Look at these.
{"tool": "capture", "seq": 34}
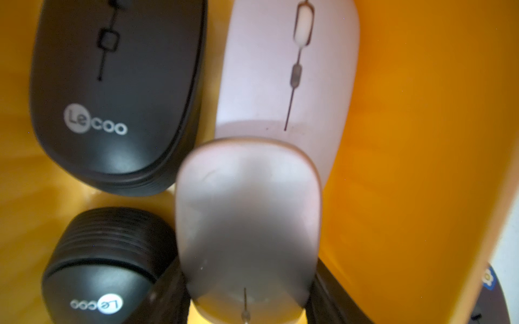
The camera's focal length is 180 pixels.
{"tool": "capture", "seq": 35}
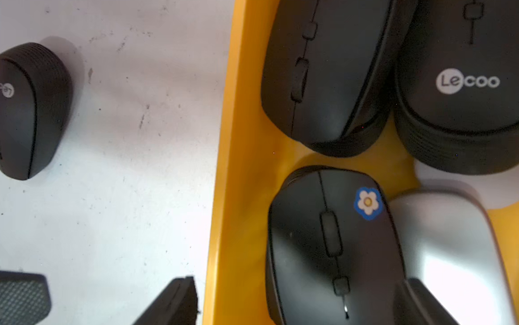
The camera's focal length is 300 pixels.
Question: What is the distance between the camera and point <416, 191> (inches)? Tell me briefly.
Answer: Around 5.5 inches.

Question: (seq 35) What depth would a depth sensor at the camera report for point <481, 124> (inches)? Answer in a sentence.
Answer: It's about 4.0 inches away.

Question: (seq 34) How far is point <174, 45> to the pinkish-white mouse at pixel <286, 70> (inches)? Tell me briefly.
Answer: Just about 1.7 inches.

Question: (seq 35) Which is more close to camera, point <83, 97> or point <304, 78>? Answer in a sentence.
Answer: The nearer one is point <304, 78>.

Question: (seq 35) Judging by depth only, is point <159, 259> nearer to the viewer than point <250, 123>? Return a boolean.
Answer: False

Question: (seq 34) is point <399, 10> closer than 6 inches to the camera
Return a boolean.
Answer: True

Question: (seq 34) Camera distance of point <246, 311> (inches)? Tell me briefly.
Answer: Roughly 3.0 inches from the viewpoint.

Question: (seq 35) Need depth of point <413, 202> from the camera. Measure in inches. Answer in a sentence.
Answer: Its depth is about 5.4 inches.

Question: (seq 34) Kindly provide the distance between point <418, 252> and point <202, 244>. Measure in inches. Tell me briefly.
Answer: About 3.1 inches, straight-line.

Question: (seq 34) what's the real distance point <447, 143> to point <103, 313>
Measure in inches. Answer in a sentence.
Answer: That's roughly 5.8 inches.

